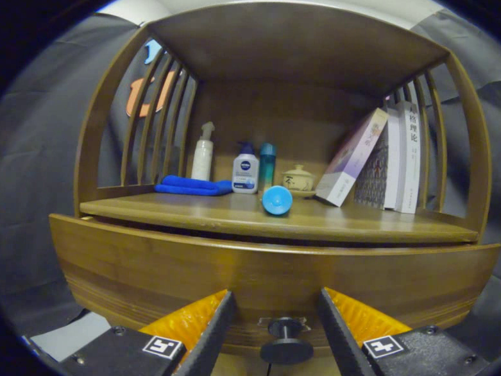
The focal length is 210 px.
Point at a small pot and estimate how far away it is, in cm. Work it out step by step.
Pixel: (299, 179)
Endpoints: (282, 175), (314, 179)
Apparent size = √((314 − 282)² + (179 − 175)²) = 32 px
Actual size ≈ 6.8 cm
Depth = focal length × actual size ÷ apparent size = 210 × 6.8 ÷ 32 = 44.6 cm
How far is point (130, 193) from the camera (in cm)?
28.7
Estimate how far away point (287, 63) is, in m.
0.364
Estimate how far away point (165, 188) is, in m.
0.360
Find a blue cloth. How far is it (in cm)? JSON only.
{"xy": [174, 184], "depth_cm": 37.0}
